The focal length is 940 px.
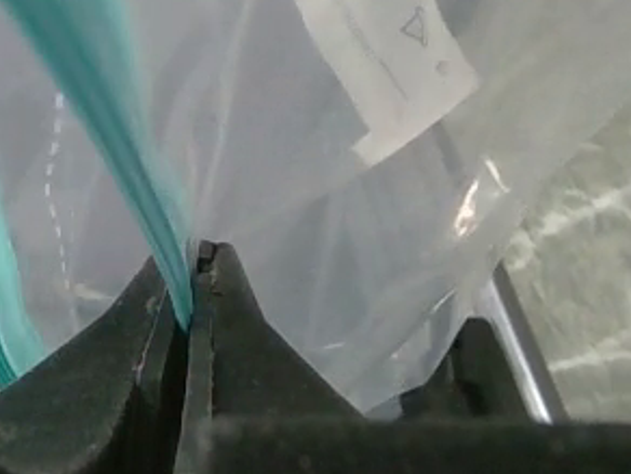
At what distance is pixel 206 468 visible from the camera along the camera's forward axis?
3.4 cm

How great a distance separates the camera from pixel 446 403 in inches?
16.97

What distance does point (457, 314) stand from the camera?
0.439 m

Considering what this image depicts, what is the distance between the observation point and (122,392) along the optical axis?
0.269 ft

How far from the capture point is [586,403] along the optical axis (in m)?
0.383

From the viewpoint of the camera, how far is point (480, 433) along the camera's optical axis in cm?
3.5

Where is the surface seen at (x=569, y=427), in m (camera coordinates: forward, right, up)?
(0.035, 0.009, -0.007)

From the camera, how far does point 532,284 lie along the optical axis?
0.416m

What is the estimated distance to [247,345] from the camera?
0.099 metres

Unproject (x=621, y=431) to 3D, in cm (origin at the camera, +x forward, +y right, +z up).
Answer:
(3.5, 1.1, -0.7)

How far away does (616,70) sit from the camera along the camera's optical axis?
36.8cm

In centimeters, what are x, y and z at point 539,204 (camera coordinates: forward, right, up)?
(41.5, 9.5, 1.5)
